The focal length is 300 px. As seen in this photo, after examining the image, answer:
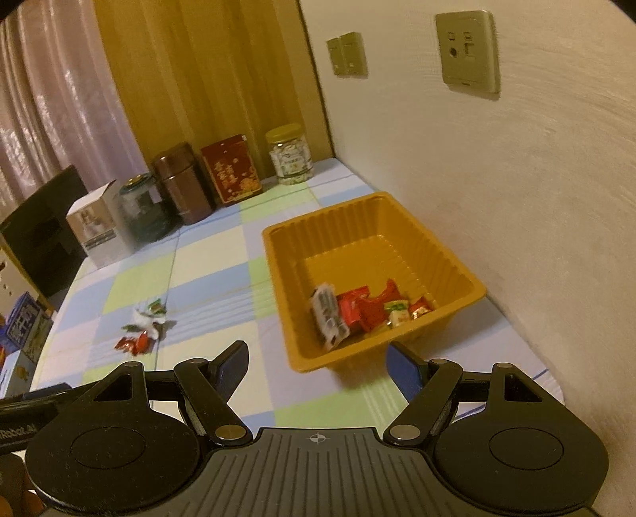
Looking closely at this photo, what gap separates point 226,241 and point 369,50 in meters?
0.462

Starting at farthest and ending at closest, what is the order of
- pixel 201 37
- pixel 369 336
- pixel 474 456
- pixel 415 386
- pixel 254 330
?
pixel 201 37 > pixel 254 330 > pixel 369 336 > pixel 415 386 > pixel 474 456

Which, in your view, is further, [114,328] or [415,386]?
[114,328]

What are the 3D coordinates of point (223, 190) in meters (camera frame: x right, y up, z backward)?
(-0.231, 0.212, -0.694)

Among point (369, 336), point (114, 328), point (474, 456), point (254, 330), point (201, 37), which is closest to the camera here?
point (474, 456)

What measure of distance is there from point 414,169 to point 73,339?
743 mm

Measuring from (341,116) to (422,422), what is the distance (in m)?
0.713

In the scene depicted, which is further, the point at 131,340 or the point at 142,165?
the point at 142,165

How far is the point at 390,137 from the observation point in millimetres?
456

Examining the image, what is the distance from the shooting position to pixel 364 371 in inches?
12.46

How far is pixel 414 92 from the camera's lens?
0.329 metres

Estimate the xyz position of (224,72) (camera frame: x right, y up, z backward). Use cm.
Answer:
(-23.3, 50.7, -59.4)

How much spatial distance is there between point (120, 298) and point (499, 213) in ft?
2.269

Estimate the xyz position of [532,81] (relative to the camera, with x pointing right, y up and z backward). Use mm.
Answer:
(177, 159, -156)

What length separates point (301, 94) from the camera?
684 mm

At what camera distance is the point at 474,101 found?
0.239m

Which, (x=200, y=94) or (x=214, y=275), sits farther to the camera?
(x=200, y=94)

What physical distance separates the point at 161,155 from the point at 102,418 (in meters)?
0.731

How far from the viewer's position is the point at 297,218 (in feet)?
1.526

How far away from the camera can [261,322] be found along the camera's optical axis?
410mm

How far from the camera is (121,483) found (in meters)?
0.035

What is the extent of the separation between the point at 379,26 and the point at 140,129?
62.4 centimetres

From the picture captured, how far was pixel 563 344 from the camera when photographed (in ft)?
0.729
